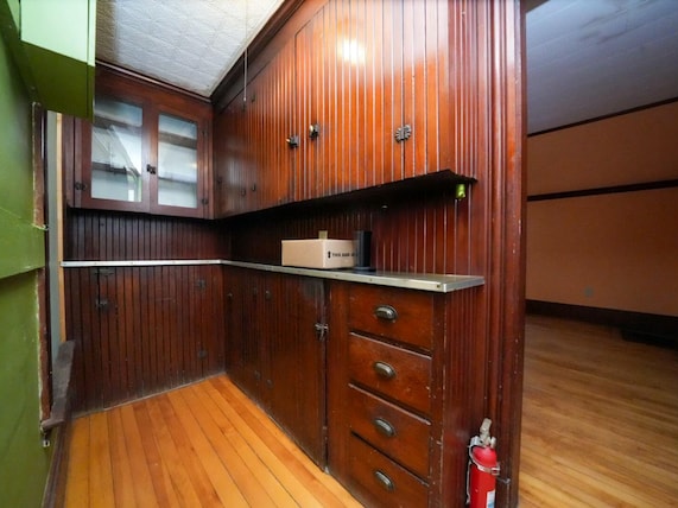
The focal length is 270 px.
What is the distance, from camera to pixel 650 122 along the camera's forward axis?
3.60 metres

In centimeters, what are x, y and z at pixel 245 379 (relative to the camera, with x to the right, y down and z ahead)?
(-76, 101, 216)

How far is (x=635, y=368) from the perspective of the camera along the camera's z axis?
2.50 meters

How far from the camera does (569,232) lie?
13.8ft

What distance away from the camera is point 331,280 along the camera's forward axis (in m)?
1.31

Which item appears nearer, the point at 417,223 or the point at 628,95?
the point at 417,223

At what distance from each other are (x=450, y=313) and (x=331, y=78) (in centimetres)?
127

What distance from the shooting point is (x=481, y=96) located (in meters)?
1.14

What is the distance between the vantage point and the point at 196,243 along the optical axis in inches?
102

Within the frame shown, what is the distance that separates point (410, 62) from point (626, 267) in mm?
4572

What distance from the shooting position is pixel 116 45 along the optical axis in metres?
1.80

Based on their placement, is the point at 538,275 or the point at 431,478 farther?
the point at 538,275

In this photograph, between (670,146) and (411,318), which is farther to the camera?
(670,146)

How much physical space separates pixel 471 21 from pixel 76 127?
8.19 feet

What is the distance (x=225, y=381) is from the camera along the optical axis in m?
2.42

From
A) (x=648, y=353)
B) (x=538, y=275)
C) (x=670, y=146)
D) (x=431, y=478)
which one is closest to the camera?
(x=431, y=478)

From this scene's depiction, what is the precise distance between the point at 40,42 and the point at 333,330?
1.38 m

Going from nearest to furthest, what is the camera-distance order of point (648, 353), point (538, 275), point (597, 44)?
point (597, 44)
point (648, 353)
point (538, 275)

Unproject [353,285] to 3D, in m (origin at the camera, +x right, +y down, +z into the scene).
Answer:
(0.06, 0.14, 1.21)

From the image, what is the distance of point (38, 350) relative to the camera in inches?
40.4

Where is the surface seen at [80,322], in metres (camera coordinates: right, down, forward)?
(-1.91, 0.50, 1.94)

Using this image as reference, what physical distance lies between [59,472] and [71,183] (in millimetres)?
1706

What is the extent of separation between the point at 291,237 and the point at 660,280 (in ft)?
15.4
